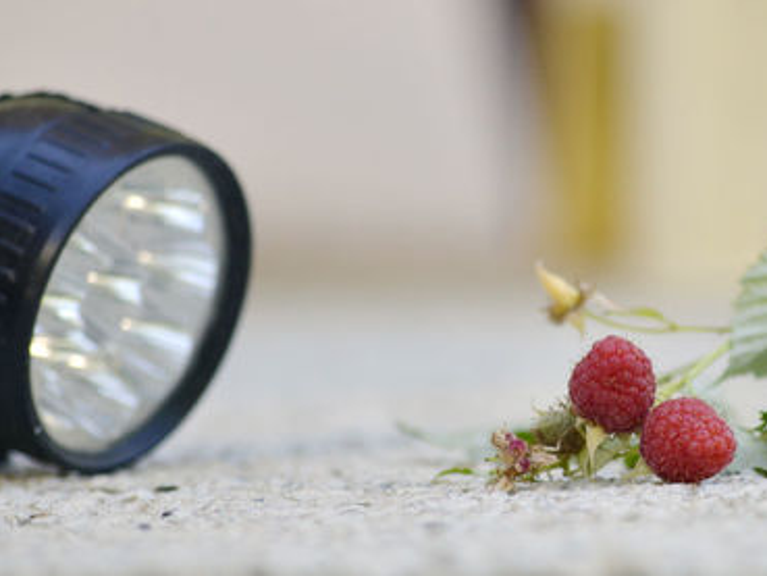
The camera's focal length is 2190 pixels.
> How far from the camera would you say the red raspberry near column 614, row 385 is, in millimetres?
About 406 mm from the camera.
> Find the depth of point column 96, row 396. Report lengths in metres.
I'd say 0.465 m.
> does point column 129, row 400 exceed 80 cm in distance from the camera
no
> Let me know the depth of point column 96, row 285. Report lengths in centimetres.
45.6 cm, roughly.
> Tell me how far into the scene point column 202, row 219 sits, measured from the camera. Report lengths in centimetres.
I'd estimate 46.8 cm.
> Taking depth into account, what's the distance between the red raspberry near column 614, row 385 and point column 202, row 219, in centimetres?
My estimate is 11.4 cm.
